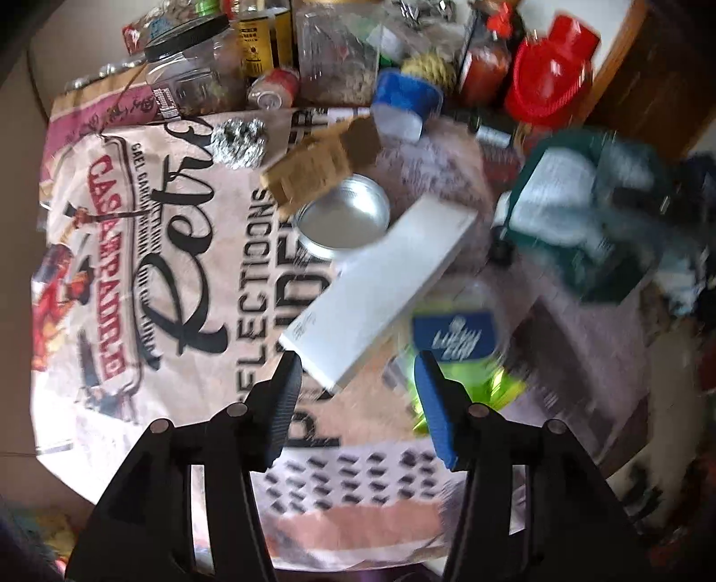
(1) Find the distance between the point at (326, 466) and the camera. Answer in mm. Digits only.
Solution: 150
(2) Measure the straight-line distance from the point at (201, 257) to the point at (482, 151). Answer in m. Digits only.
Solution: 0.302
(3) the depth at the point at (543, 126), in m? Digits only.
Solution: 0.239
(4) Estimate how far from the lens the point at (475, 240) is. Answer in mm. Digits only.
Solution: 213
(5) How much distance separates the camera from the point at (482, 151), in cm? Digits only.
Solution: 25.8
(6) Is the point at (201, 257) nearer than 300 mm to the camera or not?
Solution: yes
